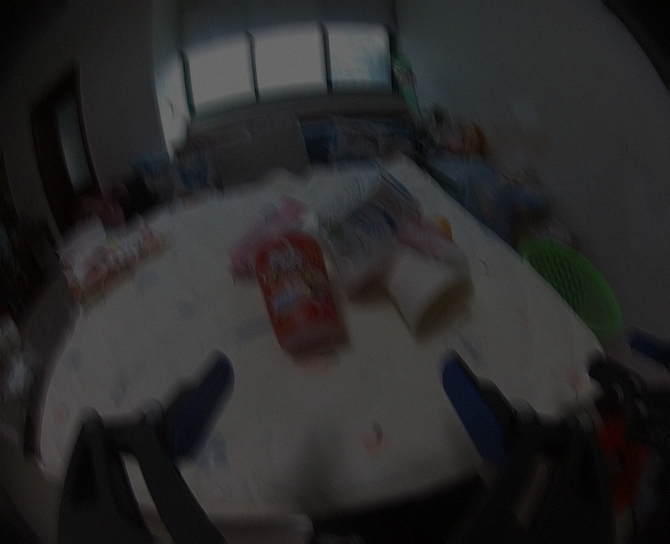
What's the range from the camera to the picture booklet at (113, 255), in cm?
40.7 centimetres
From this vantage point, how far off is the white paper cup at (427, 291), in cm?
21.0 centimetres
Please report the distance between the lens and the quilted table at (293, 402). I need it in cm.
20.2 centimetres
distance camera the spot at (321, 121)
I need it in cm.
172.4 centimetres
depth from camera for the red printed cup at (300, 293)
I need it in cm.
21.7 centimetres
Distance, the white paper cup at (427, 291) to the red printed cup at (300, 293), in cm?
10.9 centimetres
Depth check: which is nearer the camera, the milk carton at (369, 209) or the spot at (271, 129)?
the milk carton at (369, 209)
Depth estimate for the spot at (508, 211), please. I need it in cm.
86.9 centimetres
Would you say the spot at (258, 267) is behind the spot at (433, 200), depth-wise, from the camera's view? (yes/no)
no
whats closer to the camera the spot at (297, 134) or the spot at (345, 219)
the spot at (345, 219)
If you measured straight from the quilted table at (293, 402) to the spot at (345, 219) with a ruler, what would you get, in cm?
19.5 centimetres
